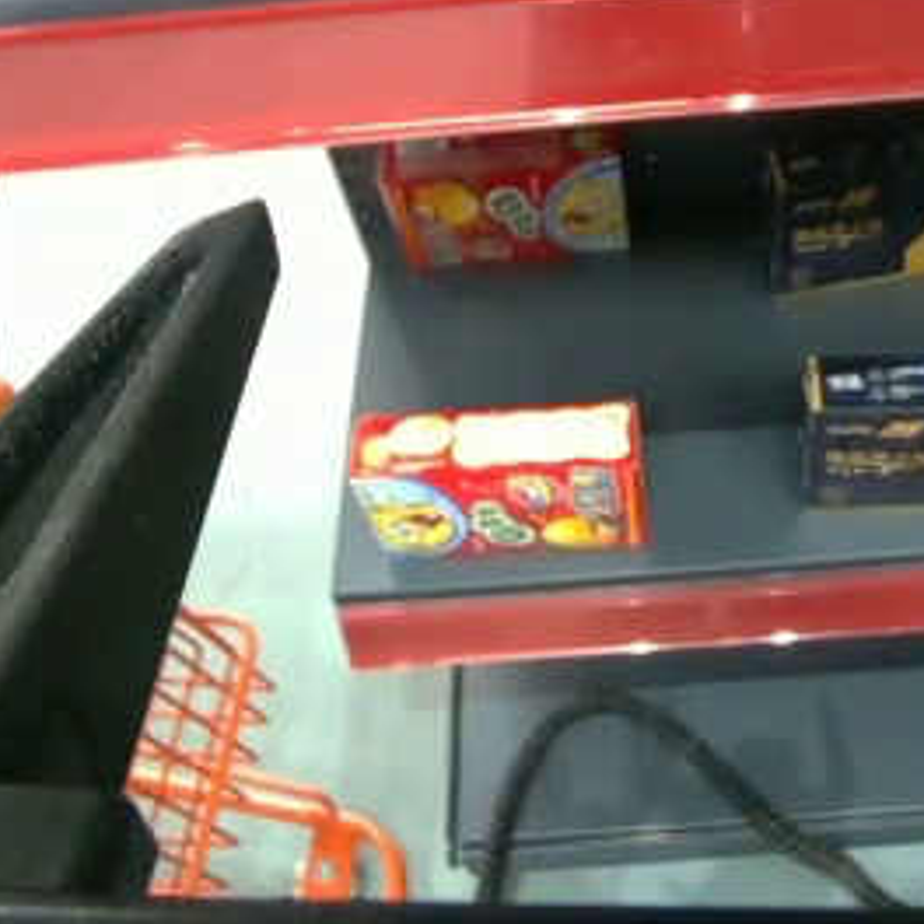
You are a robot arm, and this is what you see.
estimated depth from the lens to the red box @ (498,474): 0.654 m
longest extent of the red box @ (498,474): 0.166 m
